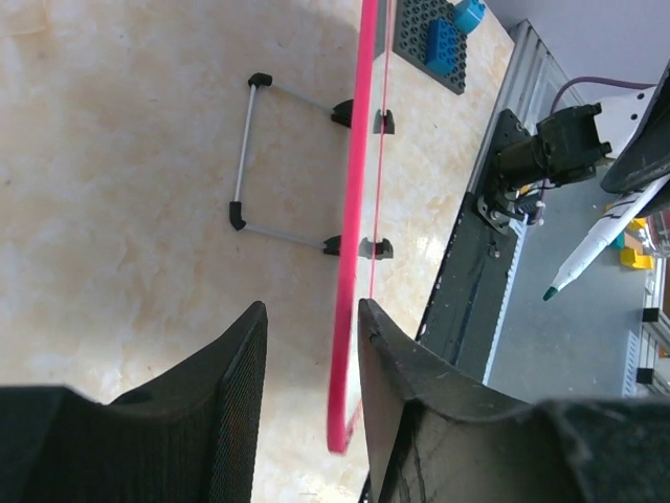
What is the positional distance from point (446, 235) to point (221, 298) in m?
0.312

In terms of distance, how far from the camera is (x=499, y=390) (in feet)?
1.925

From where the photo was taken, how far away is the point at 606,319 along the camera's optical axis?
2.599 feet

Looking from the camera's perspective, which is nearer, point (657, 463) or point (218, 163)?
point (657, 463)

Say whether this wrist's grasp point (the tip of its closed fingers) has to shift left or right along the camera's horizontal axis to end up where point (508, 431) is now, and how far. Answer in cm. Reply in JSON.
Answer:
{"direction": "right", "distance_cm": 2.2}

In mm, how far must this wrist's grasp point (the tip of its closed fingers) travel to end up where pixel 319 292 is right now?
297

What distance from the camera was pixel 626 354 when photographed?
817mm

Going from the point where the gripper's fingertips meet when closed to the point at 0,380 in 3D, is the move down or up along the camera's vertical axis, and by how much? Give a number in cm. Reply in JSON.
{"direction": "down", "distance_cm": 6.5}

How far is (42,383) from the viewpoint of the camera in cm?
29.4

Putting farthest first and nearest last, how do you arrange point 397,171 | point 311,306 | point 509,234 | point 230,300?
point 509,234 → point 397,171 → point 311,306 → point 230,300

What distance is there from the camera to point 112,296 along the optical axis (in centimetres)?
33.0

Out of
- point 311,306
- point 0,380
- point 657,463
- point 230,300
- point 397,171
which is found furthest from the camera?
point 397,171

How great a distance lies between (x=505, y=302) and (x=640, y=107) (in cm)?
27.5

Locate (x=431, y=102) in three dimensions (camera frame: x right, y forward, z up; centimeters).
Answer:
(12.7, 60.1, 19.7)

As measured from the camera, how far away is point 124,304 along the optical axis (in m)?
0.334

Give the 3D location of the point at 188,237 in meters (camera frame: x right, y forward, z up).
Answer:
(-0.122, 0.373, 0.012)

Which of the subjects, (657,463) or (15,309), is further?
(15,309)

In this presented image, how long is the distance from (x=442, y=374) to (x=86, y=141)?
342 mm

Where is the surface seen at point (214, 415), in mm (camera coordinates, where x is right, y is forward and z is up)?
(-18, 65, -24)

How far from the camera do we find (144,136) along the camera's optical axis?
36.3 cm

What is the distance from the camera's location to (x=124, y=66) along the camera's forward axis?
0.360m

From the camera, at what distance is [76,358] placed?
0.309m

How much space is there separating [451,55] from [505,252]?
0.274 meters

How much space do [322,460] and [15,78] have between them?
1.317 ft

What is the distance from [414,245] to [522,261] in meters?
0.221

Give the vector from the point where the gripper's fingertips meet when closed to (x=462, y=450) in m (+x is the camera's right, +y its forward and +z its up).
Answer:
(0.020, -0.102, -0.001)

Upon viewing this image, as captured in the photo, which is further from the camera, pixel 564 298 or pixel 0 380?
pixel 564 298
